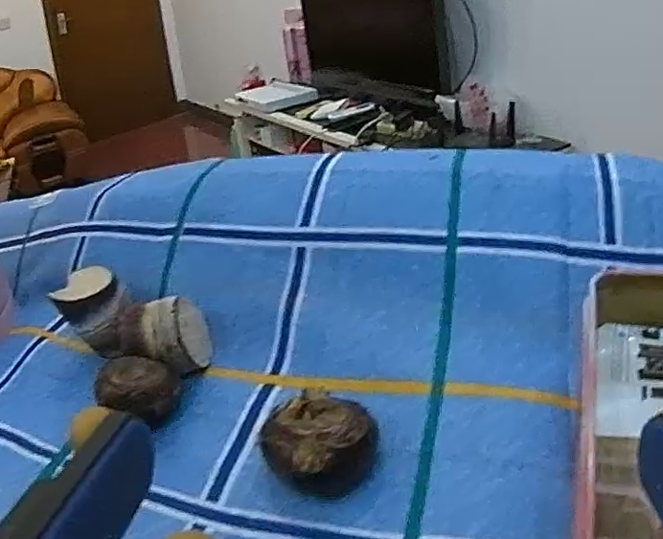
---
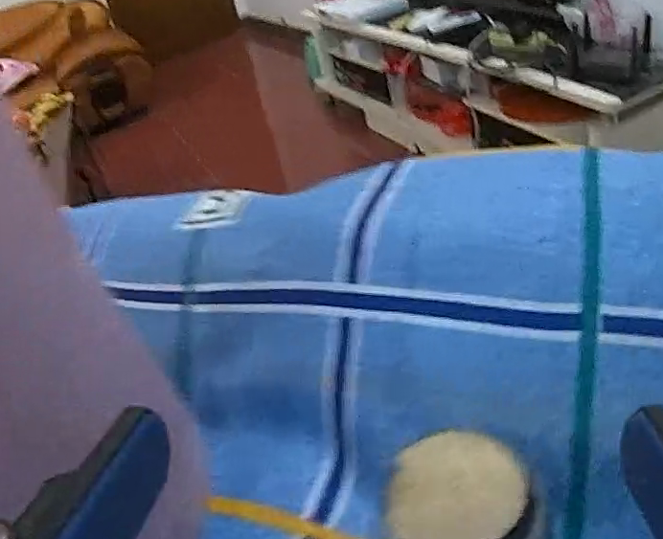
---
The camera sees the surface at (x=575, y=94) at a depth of 44.7 in.
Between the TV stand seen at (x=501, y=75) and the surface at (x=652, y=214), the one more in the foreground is the surface at (x=652, y=214).
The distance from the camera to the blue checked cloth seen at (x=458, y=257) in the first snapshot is 11.0 in.
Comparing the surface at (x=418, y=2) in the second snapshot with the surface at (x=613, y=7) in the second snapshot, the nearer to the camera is the surface at (x=613, y=7) in the second snapshot.
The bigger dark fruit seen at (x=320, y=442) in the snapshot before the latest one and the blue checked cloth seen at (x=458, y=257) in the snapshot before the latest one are 4.9 in apart.
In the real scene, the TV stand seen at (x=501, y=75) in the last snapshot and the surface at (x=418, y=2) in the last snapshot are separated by 27.8 in, point to point.
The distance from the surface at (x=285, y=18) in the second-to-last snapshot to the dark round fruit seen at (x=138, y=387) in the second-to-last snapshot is 94.2 in.
